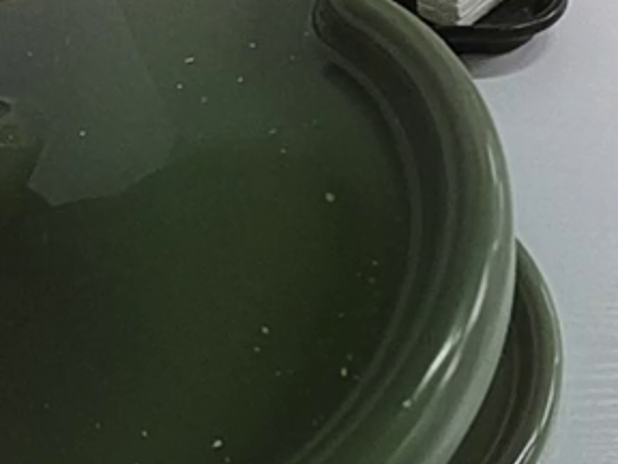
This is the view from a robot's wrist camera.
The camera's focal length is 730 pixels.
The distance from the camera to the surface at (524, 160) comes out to 0.300 meters.
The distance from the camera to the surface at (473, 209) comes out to 0.110 meters.
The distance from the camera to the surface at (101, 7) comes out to 0.179 meters.
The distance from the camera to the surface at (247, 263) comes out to 0.125 meters.
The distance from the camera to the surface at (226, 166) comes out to 0.138 meters.
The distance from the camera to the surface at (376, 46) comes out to 0.135 meters.
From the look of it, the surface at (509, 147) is 0.305 meters from the camera.
